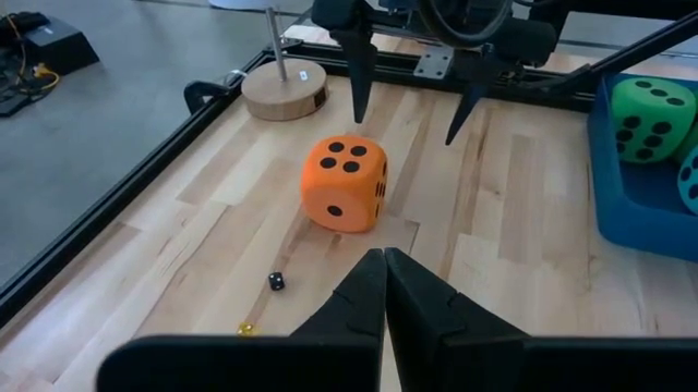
how far forward along the gripper's pointing direction is the black die at (277, 283) relative to the finger tips
About 20.9 cm.
Does the TCP fall short of the orange-red die at (345, 170) after 10 cm along its heading? (Y/N)
Y
What side-to-side motion aligns the claw with the orange-red die at (345, 170)?
Maybe 1.8 cm left.
Quick one: lateral offset from the jaws to the black die at (277, 283)?
8.6 cm left or so.
